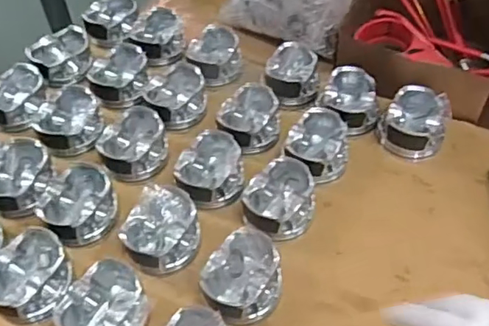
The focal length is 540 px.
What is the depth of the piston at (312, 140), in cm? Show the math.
Endpoints: (316, 106), (316, 183)
Physical size ~ 9.1 cm
Size in the image = 183 - 106 = 77 px
Distance = focal length * physical size / size in the image = 540 * 9.1 / 77 = 63.8 cm
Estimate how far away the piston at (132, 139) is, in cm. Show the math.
Endpoints: (107, 169), (162, 120)
Physical size ~ 8.9 cm
Size in the image = sqrt((162 - 107)**2 + (169 - 120)**2) = 74 px
Distance = focal length * physical size / size in the image = 540 * 8.9 / 74 = 64.9 cm
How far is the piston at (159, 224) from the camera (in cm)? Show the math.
Endpoints: (157, 184), (157, 275)
Physical size ~ 9.5 cm
Size in the image = 275 - 184 = 91 px
Distance = focal length * physical size / size in the image = 540 * 9.5 / 91 = 56.4 cm
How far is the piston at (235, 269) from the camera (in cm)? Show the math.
Endpoints: (243, 225), (242, 325)
Physical size ~ 9.8 cm
Size in the image = sqrt((243 - 242)**2 + (325 - 225)**2) = 100 px
Distance = focal length * physical size / size in the image = 540 * 9.8 / 100 = 52.9 cm
